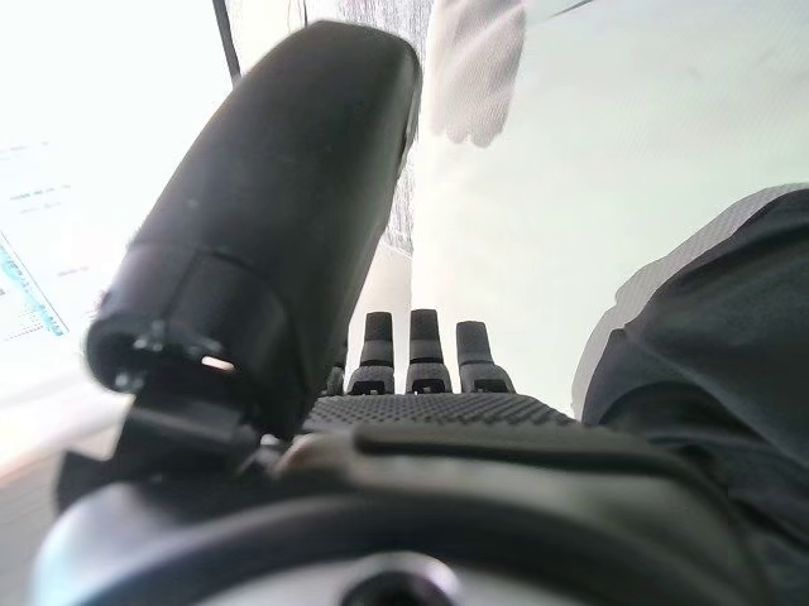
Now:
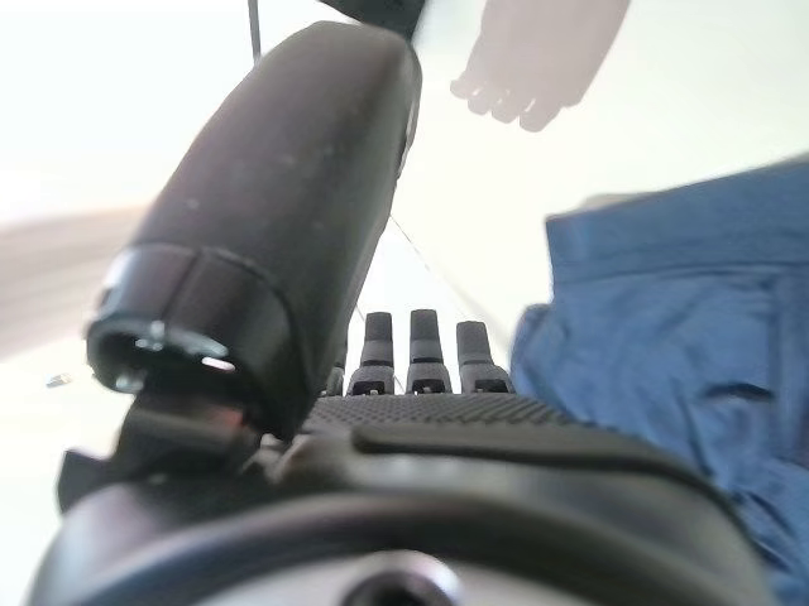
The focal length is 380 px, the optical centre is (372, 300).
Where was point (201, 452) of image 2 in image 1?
on the gripper
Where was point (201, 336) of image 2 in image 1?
on the gripper
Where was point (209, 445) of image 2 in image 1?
on the gripper
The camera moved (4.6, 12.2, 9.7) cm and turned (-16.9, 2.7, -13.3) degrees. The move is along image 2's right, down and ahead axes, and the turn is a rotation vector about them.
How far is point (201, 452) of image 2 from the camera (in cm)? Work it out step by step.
In image 1: it moves with the camera, so can't triangulate
Estimated depth ≈ 4.5 cm
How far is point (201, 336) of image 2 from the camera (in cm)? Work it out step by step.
In image 1: it moves with the camera, so can't triangulate
Estimated depth ≈ 4.1 cm
